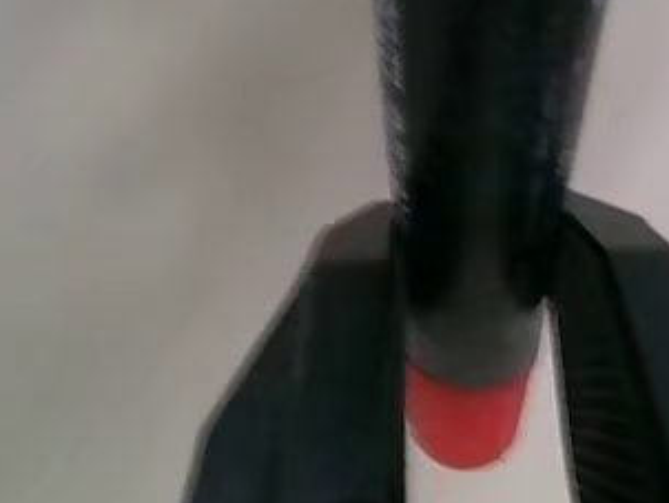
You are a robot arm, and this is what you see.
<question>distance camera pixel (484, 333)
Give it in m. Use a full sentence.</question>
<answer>The depth of pixel (484, 333) is 0.091 m.</answer>
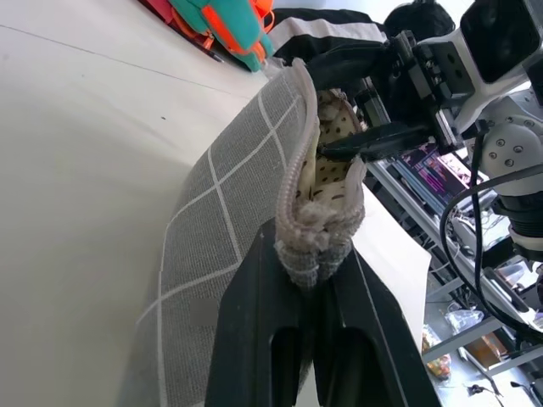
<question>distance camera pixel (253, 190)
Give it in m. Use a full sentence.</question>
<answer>The depth of pixel (253, 190) is 0.125 m.</answer>
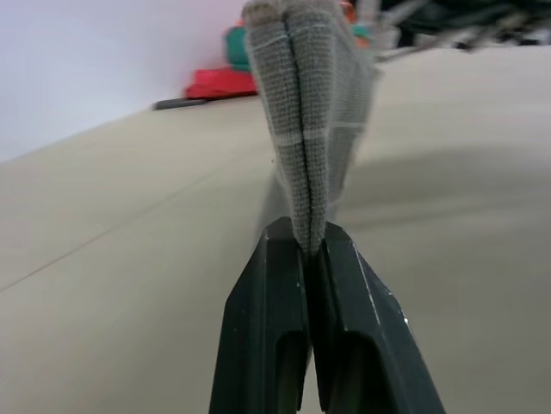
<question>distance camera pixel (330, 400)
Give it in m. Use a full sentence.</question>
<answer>The depth of pixel (330, 400) is 0.065 m.</answer>
